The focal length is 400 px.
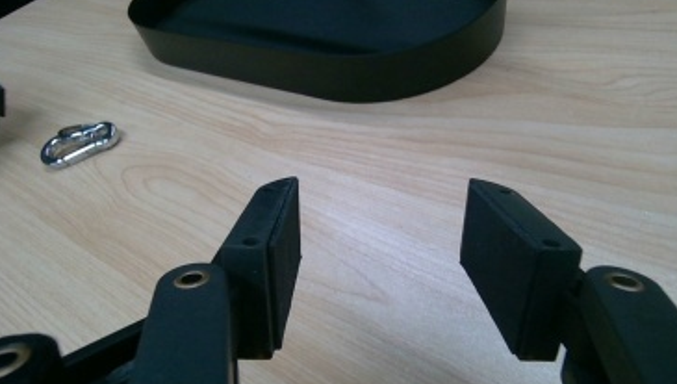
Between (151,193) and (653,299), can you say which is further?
(151,193)

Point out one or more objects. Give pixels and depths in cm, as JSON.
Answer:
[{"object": "clip", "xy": [76, 143], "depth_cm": 25.1}]

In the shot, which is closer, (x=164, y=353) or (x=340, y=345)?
(x=164, y=353)

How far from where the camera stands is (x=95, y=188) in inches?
9.06

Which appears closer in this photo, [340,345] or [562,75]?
[340,345]

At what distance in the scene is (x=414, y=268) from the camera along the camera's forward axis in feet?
0.51

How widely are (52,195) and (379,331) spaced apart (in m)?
0.21

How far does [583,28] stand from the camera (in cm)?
23.1

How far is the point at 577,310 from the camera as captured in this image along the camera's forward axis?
69 mm

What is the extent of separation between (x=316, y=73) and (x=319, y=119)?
26 mm

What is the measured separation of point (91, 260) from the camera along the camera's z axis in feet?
0.64

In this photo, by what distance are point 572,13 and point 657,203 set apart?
15.0 centimetres

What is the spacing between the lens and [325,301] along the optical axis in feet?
0.50

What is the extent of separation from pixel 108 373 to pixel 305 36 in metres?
0.27

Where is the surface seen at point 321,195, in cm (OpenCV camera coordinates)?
(-0.8, 0.2, 18.9)

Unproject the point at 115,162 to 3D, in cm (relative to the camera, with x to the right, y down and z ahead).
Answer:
(-13.2, -1.8, 24.3)

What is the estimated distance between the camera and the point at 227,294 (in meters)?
0.07

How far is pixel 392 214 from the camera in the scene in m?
0.17
